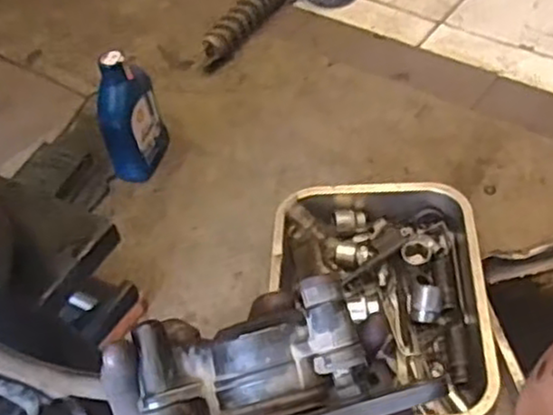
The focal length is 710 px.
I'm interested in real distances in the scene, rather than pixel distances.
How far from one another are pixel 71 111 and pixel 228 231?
1.563 ft

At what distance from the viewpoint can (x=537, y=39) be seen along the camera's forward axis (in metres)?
1.410

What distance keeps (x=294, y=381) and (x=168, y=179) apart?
0.995m

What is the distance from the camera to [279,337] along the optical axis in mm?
253

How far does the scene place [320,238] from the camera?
3.292ft

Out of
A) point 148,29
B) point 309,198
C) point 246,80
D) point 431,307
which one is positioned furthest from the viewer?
point 148,29

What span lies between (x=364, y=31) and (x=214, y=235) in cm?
60.9

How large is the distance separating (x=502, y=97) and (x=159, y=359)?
1110mm

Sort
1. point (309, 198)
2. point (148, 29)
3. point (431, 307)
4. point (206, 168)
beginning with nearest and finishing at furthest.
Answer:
point (431, 307), point (309, 198), point (206, 168), point (148, 29)

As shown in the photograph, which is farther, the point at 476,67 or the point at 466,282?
the point at 476,67

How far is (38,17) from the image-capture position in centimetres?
160.1

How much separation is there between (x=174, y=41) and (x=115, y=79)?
0.438 metres

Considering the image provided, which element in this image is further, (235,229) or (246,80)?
(246,80)

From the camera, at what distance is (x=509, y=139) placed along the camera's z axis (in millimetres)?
1147

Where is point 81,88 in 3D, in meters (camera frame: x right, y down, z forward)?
(-0.382, -0.234, 1.430)

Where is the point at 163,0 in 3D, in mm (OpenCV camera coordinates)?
(-252, -463, 1622)

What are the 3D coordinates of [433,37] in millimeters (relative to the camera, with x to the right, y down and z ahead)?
(316, -343, 1424)

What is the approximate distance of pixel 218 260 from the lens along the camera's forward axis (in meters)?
1.044

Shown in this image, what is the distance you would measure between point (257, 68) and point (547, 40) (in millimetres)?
583

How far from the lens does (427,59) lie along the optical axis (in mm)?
1363

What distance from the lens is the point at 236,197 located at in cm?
114.2

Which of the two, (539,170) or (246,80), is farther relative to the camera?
(246,80)

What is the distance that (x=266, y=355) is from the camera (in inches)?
9.91
